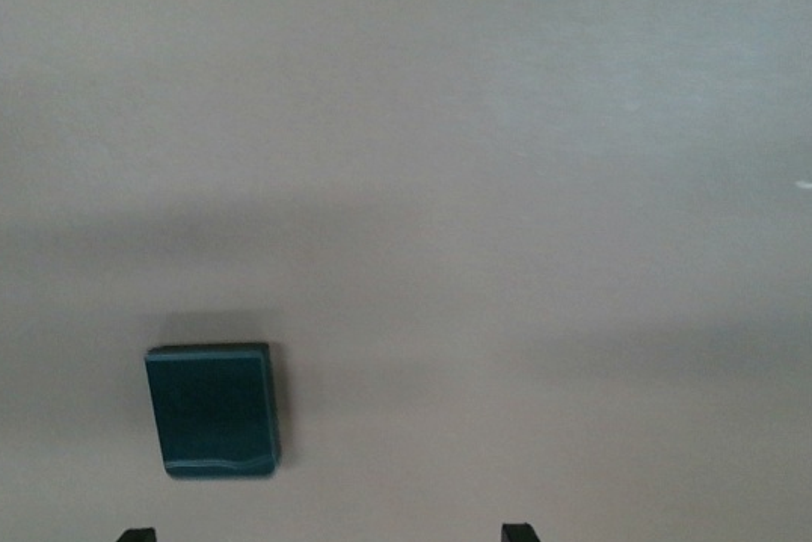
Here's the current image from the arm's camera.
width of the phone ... 0.073 meters.
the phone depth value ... 0.341 meters.
